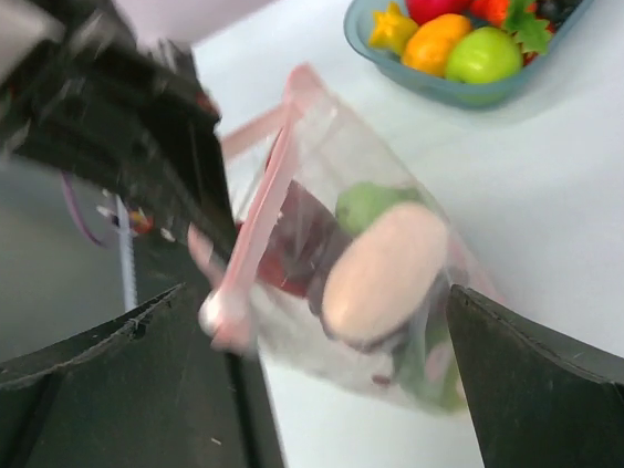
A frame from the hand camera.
<question>What is the depth value of the surface at (x=218, y=147)?
A) 6 cm
B) 13 cm
C) 26 cm</question>
<answer>C) 26 cm</answer>
<question>What's the range from the camera to the surface at (x=412, y=236)?
A) 38 cm
B) 25 cm</question>
<answer>B) 25 cm</answer>
<question>Quick one: the surface at (x=604, y=347) or the surface at (x=123, y=445), which is farther out from the camera?
A) the surface at (x=604, y=347)
B) the surface at (x=123, y=445)</question>
<answer>A) the surface at (x=604, y=347)</answer>
<question>Camera distance of the surface at (x=403, y=444)?
A) 41 cm
B) 88 cm
C) 60 cm
D) 28 cm</question>
<answer>A) 41 cm</answer>
<question>Is the surface at (x=49, y=33) nearer to the point the photo was taken from than the surface at (x=562, y=270)?
A) Yes
B) No</question>
<answer>A) Yes</answer>
